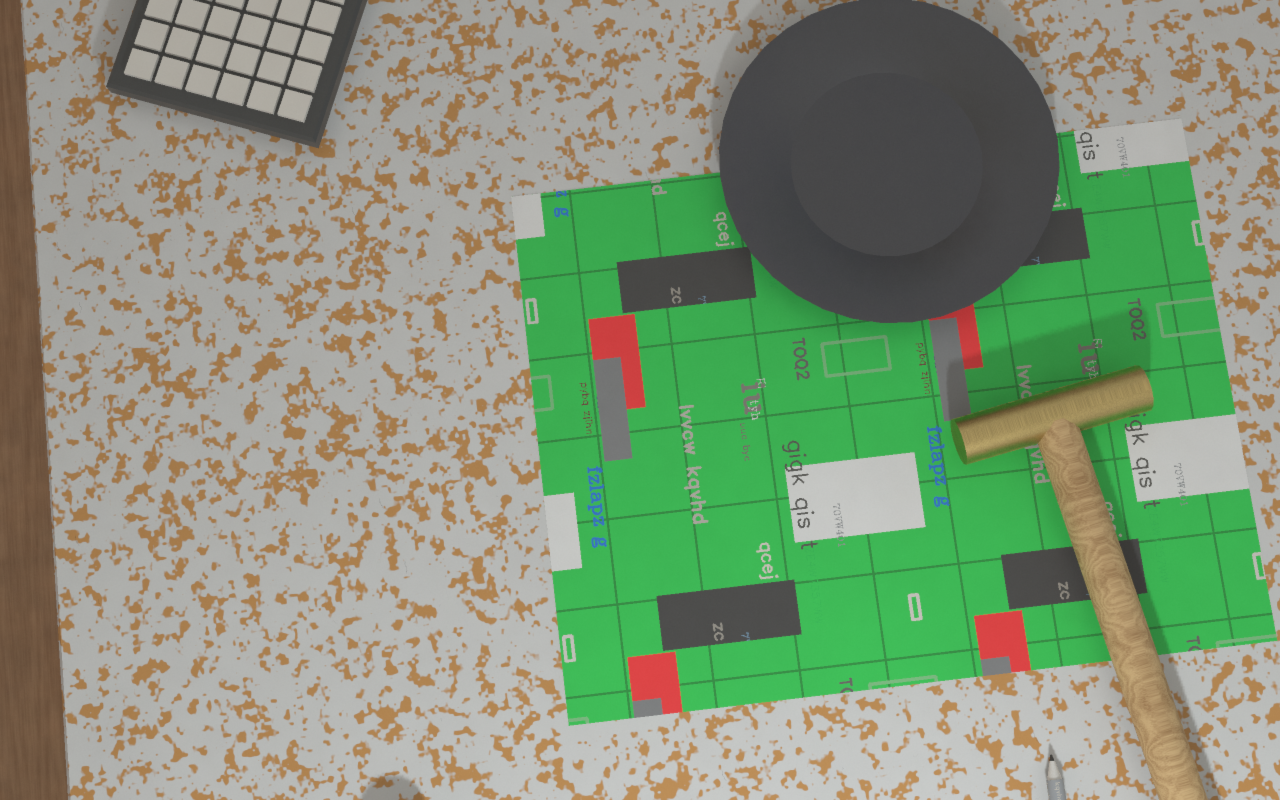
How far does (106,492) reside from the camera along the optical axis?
3.379 feet

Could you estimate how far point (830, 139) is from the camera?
106.0 cm

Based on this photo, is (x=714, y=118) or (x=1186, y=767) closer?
(x=1186, y=767)

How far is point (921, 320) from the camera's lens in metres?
1.028

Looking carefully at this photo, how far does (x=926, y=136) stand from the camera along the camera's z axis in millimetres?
1060

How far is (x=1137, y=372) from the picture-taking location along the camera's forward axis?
1.011 meters

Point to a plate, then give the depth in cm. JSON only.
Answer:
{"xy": [889, 160], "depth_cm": 105.7}

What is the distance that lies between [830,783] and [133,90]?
0.568m

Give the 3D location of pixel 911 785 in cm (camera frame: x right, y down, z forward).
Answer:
(15.0, 21.3, 99.4)

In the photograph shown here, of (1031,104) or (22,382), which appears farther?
(22,382)

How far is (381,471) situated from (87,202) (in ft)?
0.787

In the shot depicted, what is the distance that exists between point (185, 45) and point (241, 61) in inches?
1.38

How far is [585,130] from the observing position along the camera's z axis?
1068 millimetres

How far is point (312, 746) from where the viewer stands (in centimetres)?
100.2

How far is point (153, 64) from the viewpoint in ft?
3.479

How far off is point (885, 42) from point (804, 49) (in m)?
0.048

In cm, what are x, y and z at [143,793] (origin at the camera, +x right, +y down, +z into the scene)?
(-27.5, 21.8, 99.8)

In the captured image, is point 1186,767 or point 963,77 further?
point 963,77
